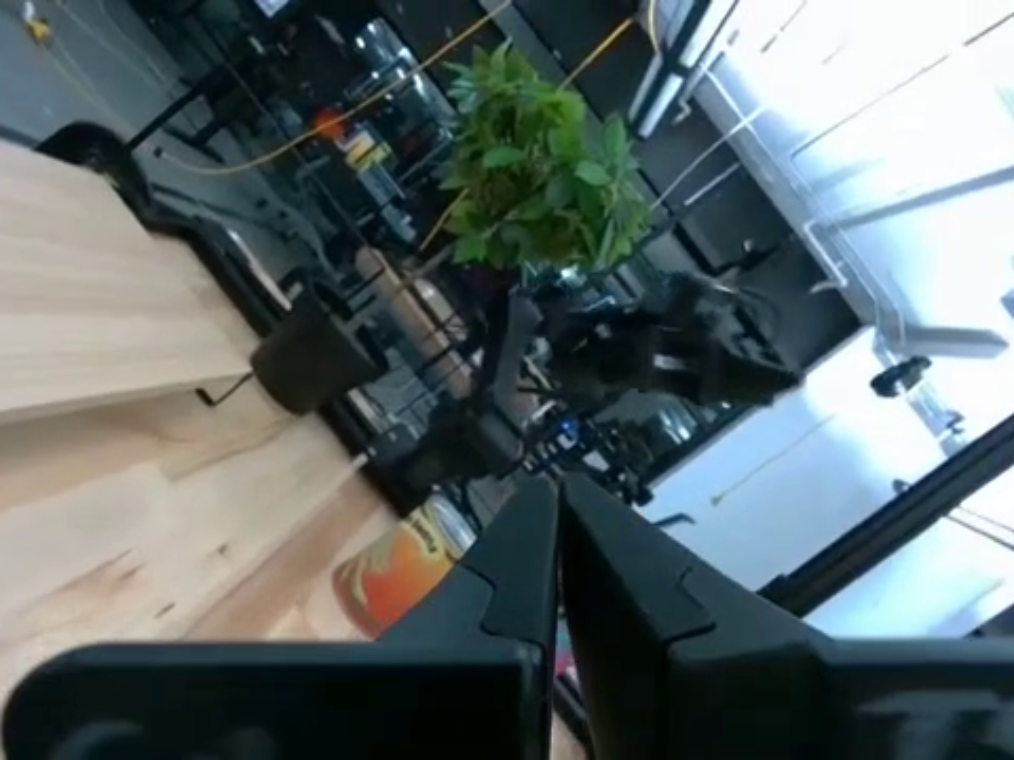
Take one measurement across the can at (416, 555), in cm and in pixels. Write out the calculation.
Real size ~ 11.2 cm
Endpoints: (345, 610), (463, 521)
Size in pixels = sqrt((463 - 345)**2 + (610 - 521)**2) = 148 px
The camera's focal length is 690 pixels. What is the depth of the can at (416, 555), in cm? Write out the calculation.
Depth = focal length * real size / size in pixels = 690 * 11.2 / 148 = 52.2 cm
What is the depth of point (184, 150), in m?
4.55
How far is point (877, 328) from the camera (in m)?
4.47
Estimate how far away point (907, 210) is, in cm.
392.4
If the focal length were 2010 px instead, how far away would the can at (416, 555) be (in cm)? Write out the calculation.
Depth = focal length * real size / size in pixels = 2010 * 11.2 / 148 = 152.1 cm
